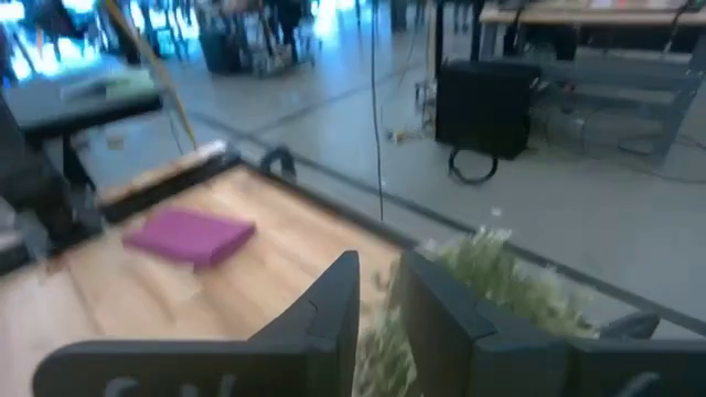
Q: Can you tell me whether point (623,212) or point (532,21) is closer to the camera?
A: point (623,212)
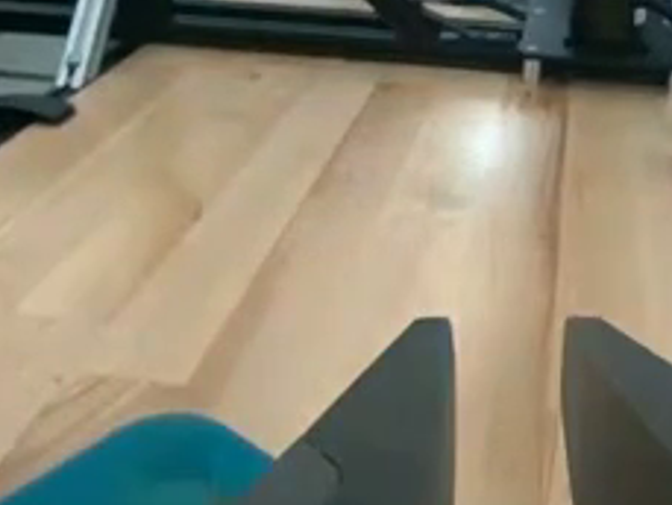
Q: Can you tell me whether point (550,386) or point (444,265) is closer to the camera?
A: point (550,386)
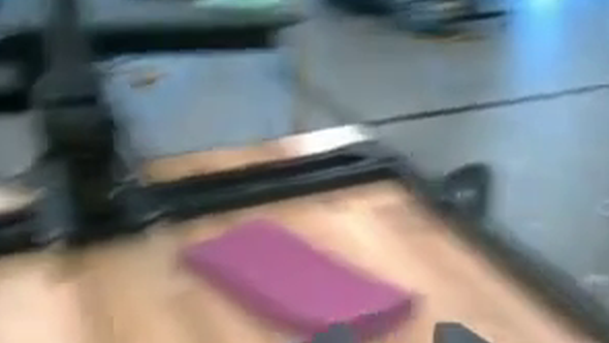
Q: Can you tell me whether point (523,98) or point (133,232) is closer to the camera?
A: point (133,232)
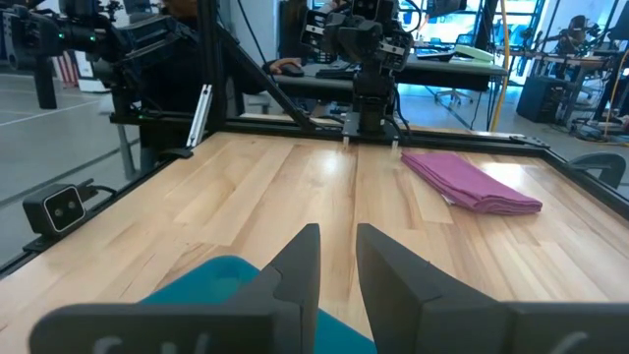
Q: Can you tell me whether point (529,22) or point (81,284) is closer to the camera?
A: point (81,284)
